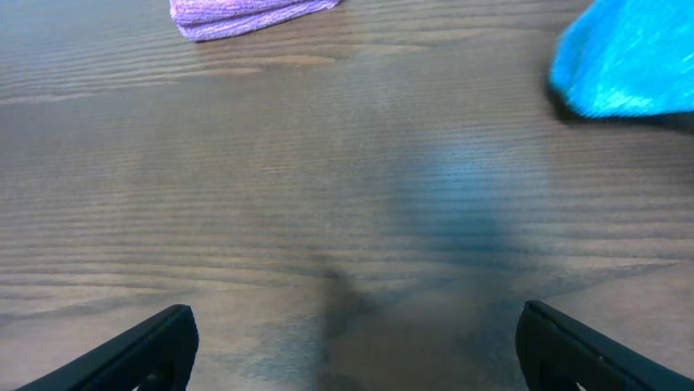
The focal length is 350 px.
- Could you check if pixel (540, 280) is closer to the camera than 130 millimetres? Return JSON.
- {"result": false}
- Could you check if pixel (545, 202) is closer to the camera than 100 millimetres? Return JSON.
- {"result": false}
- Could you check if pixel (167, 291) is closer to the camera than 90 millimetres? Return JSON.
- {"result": false}
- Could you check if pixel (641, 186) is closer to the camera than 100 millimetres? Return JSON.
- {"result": false}
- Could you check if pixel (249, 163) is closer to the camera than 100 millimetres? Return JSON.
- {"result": false}
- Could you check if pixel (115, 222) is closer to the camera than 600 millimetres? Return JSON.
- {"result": true}
